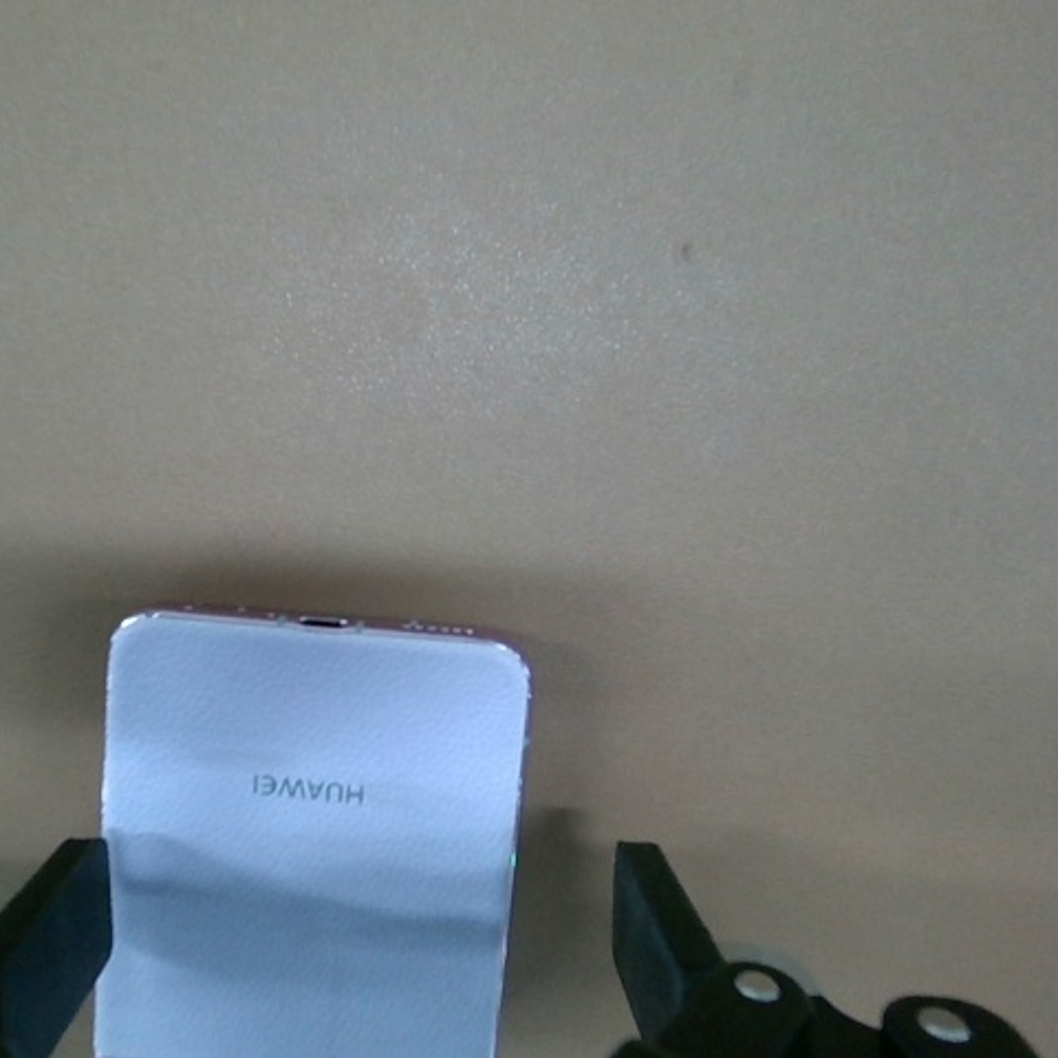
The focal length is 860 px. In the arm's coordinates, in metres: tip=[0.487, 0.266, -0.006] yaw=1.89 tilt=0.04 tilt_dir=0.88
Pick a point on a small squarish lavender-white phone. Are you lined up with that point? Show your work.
Small squarish lavender-white phone: pixel (314, 783)
Spot straight below the gripper: (363, 861)
Offset right in the picture ≈ -0.008 m
Offset up in the picture ≈ 0.021 m
Picture right, in the arm's axes = (cos(yaw), sin(yaw)) = (cos(1.89), sin(1.89)) = (-0.314, 0.949)
Picture up, in the arm's axes = (-sin(yaw), cos(yaw)) = (-0.949, -0.314)
Move = offset right × picture right + offset up × picture up = -0.008 × (-0.314, 0.949) + 0.021 × (-0.949, -0.314) = (-0.017, -0.014) m
New position = tip + move = (0.487, 0.266) + (-0.017, -0.014) = (0.470, 0.252) m
Length of the move = √((-0.017)² + (-0.014)²) = 0.022 m
Lined up (within 0.02 m)? 0.022 ≥ 0.02, so no
